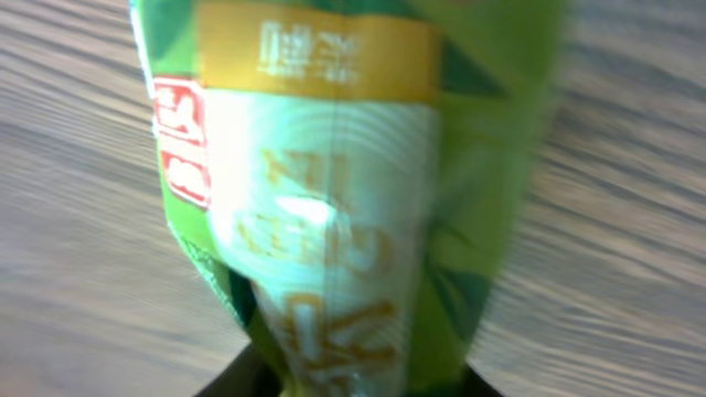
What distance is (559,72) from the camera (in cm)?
8.0

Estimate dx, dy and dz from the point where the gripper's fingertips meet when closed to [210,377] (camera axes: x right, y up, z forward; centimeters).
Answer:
(-7.2, -5.9, 9.0)

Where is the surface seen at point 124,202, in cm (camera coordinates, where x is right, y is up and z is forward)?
(-8.5, -0.2, 13.4)

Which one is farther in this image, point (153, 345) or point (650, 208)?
point (153, 345)

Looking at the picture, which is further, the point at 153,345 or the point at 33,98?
the point at 153,345

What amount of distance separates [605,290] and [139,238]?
16.4cm

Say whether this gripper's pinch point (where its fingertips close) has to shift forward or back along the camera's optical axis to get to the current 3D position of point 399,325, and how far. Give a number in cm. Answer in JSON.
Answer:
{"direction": "back", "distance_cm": 3.2}

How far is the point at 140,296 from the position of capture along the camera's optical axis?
16.2 cm

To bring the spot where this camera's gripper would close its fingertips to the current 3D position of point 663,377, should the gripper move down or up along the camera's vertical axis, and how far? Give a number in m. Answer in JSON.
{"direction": "down", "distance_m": 0.024}

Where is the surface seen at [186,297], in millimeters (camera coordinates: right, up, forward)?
(-71, -43, 154)

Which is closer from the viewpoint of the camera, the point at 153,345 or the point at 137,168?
the point at 137,168

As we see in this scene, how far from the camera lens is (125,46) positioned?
0.334 feet

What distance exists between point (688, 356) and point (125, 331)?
231 millimetres

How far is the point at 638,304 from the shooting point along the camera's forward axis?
0.104 m

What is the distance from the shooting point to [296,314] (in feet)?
0.202

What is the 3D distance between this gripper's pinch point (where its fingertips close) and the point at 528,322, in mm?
63

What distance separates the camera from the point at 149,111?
0.111m

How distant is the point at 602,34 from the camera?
0.074m

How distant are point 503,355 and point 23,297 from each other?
23.6 cm

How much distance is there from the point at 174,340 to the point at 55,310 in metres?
0.072

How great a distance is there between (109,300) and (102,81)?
4.42 inches

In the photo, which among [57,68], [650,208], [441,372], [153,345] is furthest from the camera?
[153,345]

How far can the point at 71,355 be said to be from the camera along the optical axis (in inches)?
8.30

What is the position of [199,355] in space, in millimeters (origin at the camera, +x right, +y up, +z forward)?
(-75, -79, 176)

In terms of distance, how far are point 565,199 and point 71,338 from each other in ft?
0.824

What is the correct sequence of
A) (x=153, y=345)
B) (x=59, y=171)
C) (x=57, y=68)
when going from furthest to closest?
(x=153, y=345)
(x=59, y=171)
(x=57, y=68)

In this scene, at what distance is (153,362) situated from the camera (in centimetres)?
19.1
